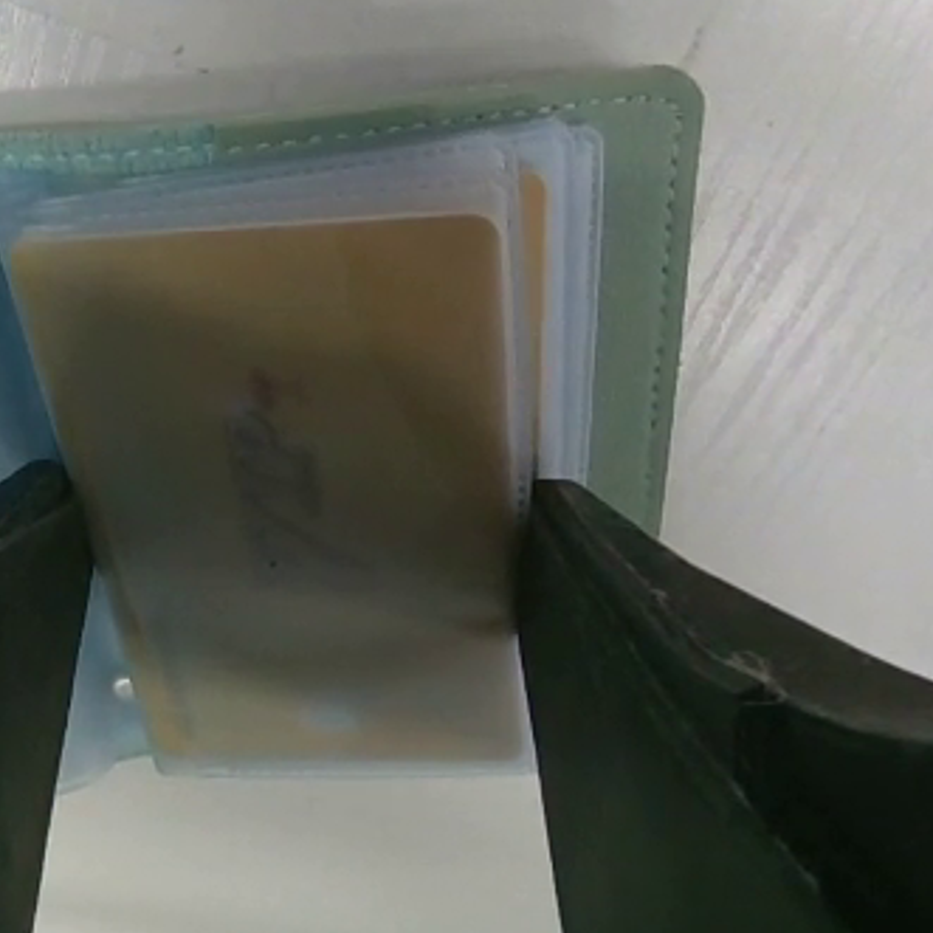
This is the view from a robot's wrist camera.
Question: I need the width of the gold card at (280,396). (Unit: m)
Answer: It's about 0.05 metres across.

